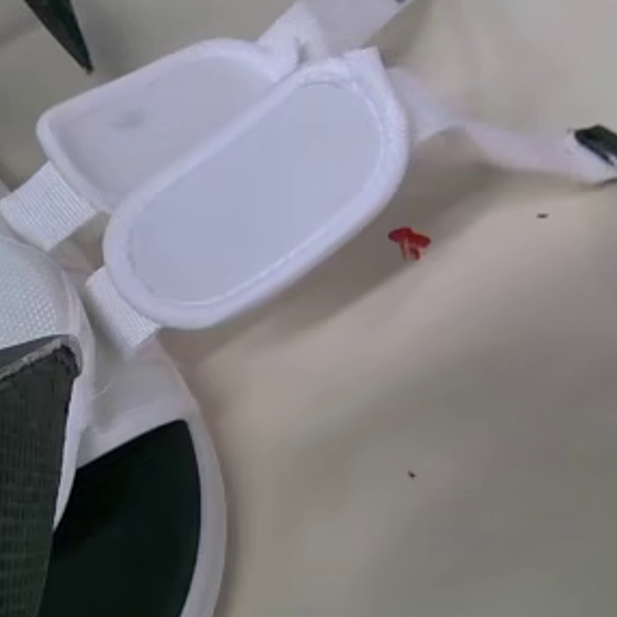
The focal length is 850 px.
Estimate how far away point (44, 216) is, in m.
0.218
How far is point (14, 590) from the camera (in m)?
0.080
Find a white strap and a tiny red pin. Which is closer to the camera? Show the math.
White strap: at (42, 210), depth ≈ 21.8 cm
Tiny red pin: at (410, 242), depth ≈ 24.9 cm
Compare the depths: 21.8 < 24.9
Closer to the camera: white strap
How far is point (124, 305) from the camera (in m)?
0.204
